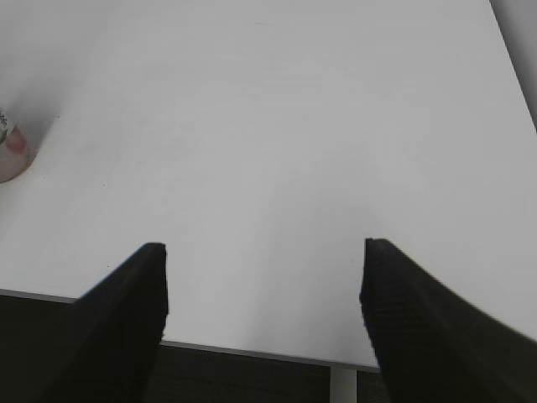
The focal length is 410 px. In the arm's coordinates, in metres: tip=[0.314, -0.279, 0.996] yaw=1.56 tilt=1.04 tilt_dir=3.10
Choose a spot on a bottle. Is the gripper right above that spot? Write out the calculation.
Bottle: at (13, 144)
Going straight down, the gripper lands at: (245, 397)
Error right in the image ≈ -0.219 m
Error up in the image ≈ 0.210 m
Image right, in the arm's axes = (cos(yaw), sin(yaw)) = (cos(1.56), sin(1.56)) = (0.011, 1.000)
Image up, in the arm's axes = (-sin(yaw), cos(yaw)) = (-1.000, 0.011)
Move = error right × image right + error up × image up = -0.219 × (0.011, 1.000) + 0.210 × (-1.000, 0.011) = (-0.212, -0.217) m
Target = tip + move = (0.314, -0.279) + (-0.212, -0.217) = (0.102, -0.496) m
Distance to move = √((-0.212)² + (-0.217)²) = 0.303 m
Lined up (within 0.02 m)? 0.303 ≥ 0.02, so no
